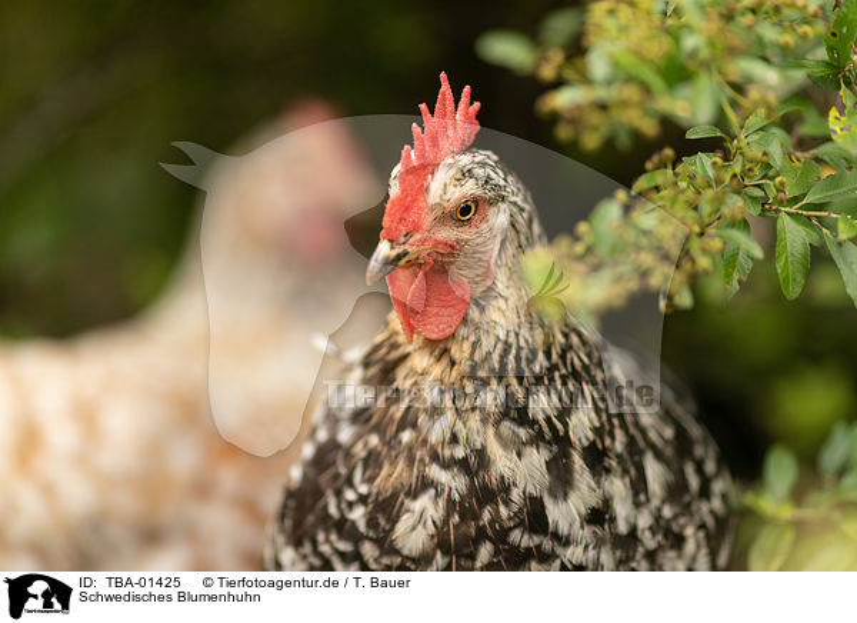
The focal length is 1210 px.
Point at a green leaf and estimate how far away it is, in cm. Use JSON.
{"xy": [792, 255], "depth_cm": 50.3}
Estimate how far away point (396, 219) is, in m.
0.494
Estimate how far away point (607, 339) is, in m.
0.582
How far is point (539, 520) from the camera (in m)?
0.537
